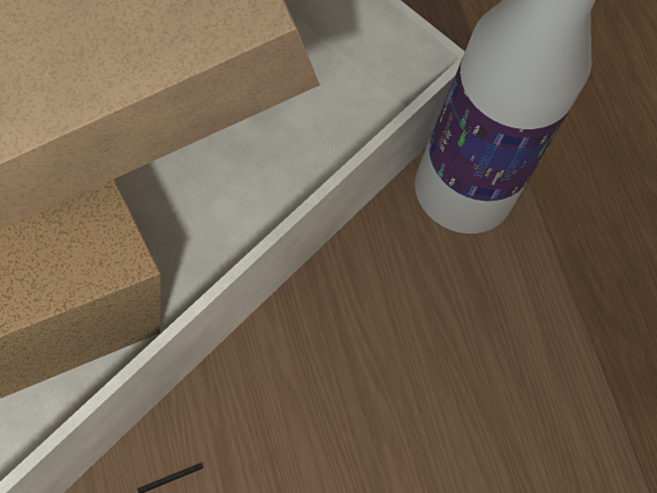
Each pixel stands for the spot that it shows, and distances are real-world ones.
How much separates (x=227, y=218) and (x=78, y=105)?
0.183 metres

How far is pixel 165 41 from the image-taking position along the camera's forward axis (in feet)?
1.602

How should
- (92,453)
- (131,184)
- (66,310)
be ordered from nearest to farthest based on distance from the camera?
(66,310), (92,453), (131,184)

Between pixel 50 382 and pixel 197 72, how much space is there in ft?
0.677

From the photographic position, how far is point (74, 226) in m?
0.560

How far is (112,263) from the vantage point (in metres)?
0.554

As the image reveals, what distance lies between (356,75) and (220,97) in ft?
0.690

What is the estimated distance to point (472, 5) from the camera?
69.12 inches

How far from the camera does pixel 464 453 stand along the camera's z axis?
62.1 centimetres

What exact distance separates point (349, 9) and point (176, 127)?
0.193 m

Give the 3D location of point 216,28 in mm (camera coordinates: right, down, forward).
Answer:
(-46, -90, 487)

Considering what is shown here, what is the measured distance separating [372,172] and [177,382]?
6.02 inches

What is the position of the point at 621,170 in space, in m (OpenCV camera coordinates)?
(0.415, -0.108, 1.662)

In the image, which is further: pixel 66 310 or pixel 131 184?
pixel 131 184

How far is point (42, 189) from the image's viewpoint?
53.2 centimetres

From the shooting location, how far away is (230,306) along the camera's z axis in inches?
23.32

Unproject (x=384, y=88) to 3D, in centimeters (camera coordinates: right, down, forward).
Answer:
(3.4, -9.5, 71.2)

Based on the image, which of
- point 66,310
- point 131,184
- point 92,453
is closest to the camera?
point 66,310

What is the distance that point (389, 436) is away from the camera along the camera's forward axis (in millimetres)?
619

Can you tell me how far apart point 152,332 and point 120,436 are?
57 mm

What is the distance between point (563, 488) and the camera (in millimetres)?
619
